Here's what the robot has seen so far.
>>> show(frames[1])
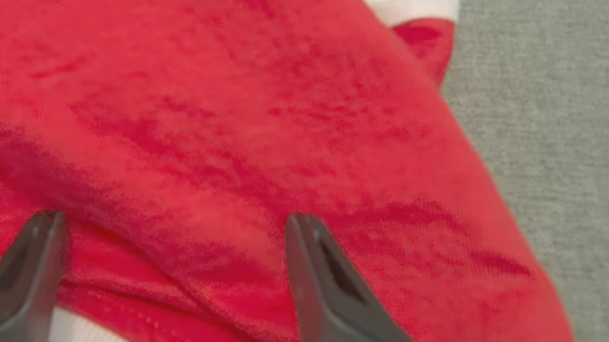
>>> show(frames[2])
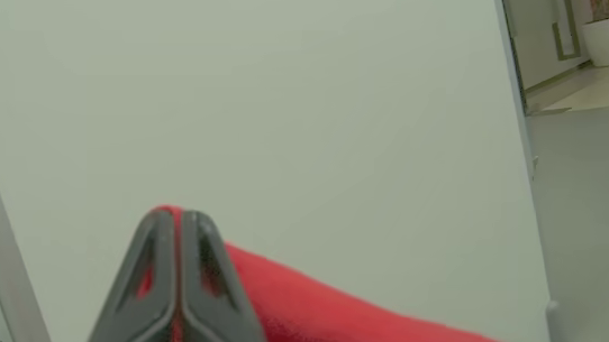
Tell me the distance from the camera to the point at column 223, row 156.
28 inches
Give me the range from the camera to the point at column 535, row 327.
46 inches
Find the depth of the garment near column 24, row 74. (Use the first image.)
3 inches
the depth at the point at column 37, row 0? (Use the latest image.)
21 inches
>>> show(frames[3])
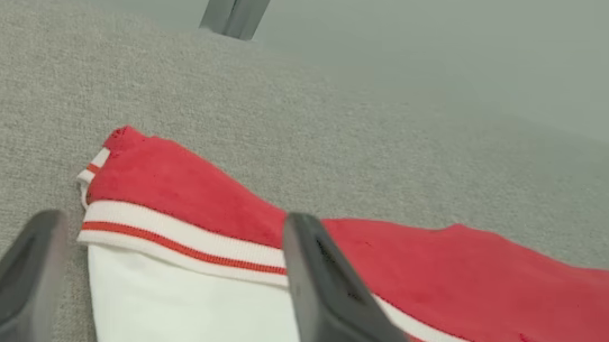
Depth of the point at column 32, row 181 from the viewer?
8 inches
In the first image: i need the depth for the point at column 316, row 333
3 inches
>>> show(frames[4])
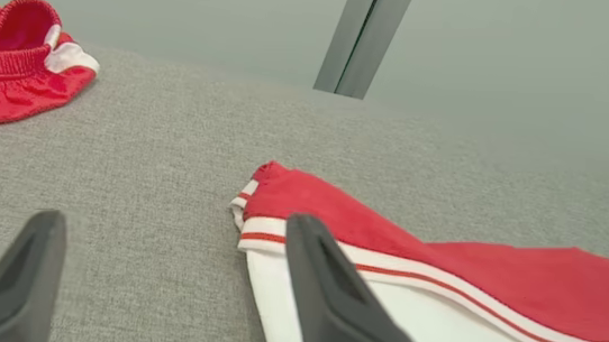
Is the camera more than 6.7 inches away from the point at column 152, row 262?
yes
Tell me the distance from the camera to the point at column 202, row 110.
15 inches
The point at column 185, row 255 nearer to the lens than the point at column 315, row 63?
yes
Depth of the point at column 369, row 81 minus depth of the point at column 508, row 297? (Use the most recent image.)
22 inches
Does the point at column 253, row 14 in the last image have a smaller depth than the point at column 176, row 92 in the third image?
no
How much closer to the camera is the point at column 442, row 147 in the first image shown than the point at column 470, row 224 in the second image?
37 inches
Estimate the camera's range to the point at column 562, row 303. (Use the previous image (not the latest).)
11 inches
